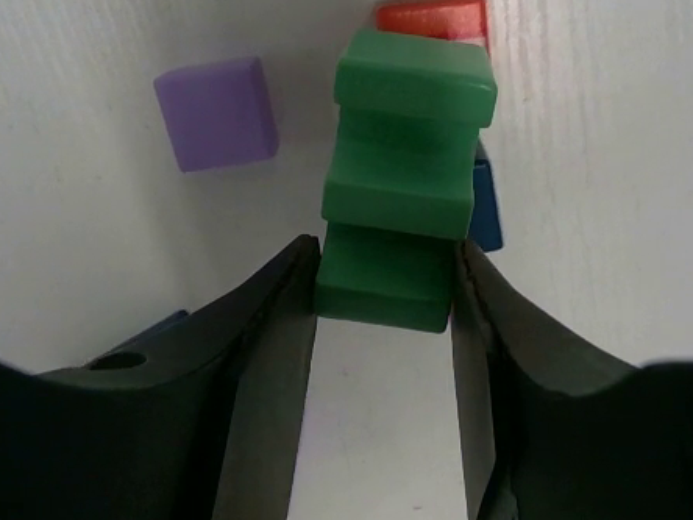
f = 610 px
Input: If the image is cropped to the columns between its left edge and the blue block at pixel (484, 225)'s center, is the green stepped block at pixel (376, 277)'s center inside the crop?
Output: yes
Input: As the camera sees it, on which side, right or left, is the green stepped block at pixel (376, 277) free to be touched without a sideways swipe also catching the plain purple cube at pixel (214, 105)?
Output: right
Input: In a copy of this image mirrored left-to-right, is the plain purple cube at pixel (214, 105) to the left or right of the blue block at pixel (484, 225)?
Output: right
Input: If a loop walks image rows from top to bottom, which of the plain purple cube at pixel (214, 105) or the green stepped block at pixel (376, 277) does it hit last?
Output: the green stepped block
